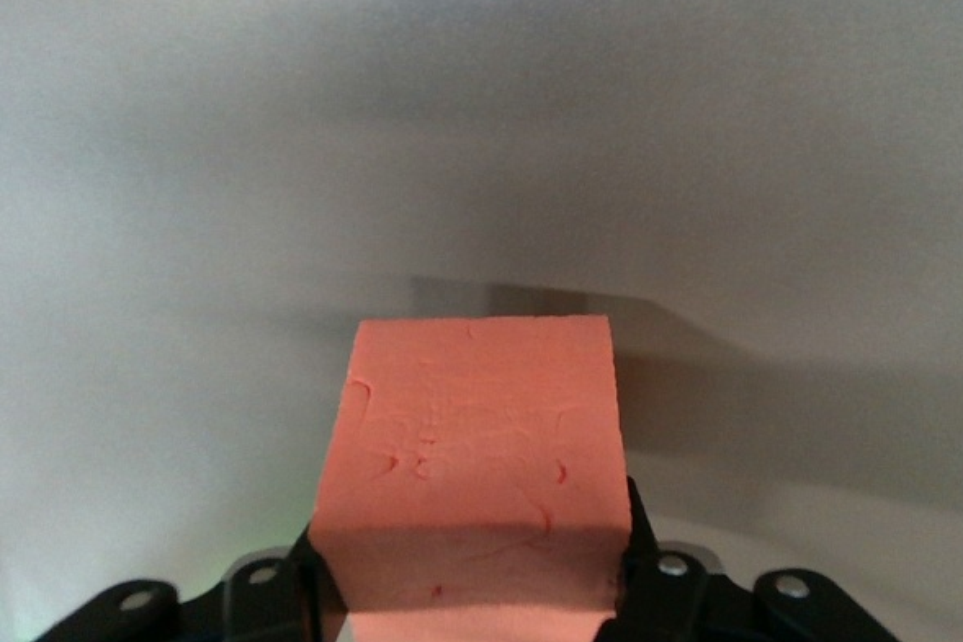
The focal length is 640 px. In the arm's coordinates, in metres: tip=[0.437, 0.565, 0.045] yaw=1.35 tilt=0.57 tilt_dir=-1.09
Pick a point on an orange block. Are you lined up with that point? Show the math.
Orange block: at (478, 438)
Where the gripper would land: (485, 507)
Offset right in the picture ≈ 0.003 m
Offset up in the picture ≈ 0.030 m
Picture right, in the arm's axes = (cos(yaw), sin(yaw)) = (cos(1.35), sin(1.35)) = (0.219, 0.976)
Picture up, in the arm's axes = (-sin(yaw), cos(yaw)) = (-0.976, 0.219)
Move = offset right · picture right + offset up · picture up = 0.003 · (0.219, 0.976) + 0.030 · (-0.976, 0.219) = (-0.029, 0.009) m
Target = tip + move = (0.437, 0.565) + (-0.029, 0.009) = (0.408, 0.574) m
Length of the move = √((-0.029)² + 0.009²) = 0.030 m
Lined up (within 0.02 m)? 0.030 ≥ 0.02, so no
